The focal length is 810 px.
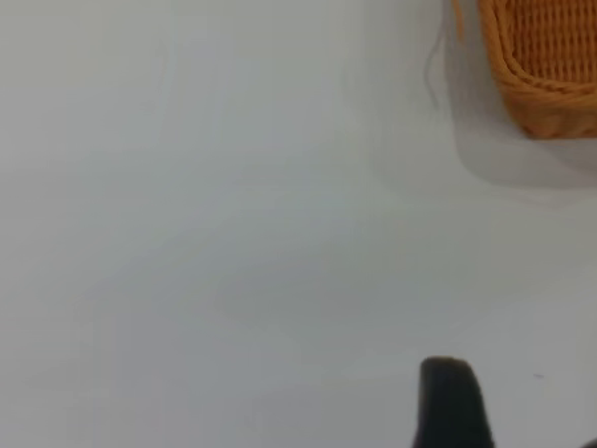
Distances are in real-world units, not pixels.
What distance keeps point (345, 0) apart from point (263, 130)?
5.04 inches

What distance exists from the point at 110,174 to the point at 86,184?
0.02 m

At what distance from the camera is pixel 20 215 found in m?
0.55

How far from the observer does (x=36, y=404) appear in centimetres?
49.1

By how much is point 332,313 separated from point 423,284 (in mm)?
61

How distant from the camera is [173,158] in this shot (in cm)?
56.1

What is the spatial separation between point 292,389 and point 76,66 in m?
0.29

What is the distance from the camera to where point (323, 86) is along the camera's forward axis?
0.58 m

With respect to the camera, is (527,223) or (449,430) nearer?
(449,430)

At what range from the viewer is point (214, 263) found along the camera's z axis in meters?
0.52

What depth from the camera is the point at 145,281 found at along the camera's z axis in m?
0.52

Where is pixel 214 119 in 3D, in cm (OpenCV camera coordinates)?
(-5.9, -7.3, 57.2)

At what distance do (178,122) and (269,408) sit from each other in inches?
8.41

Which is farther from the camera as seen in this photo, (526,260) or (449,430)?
(526,260)

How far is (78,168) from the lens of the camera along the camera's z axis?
0.56 m

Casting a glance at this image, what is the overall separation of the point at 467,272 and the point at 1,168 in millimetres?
320

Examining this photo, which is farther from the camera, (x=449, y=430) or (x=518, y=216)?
(x=518, y=216)

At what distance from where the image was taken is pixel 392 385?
482 mm

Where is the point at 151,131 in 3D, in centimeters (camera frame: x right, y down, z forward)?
(-10.2, -6.4, 57.1)

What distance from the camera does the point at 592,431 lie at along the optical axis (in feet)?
1.52

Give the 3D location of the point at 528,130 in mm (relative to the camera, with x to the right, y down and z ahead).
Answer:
(153, -62, 536)
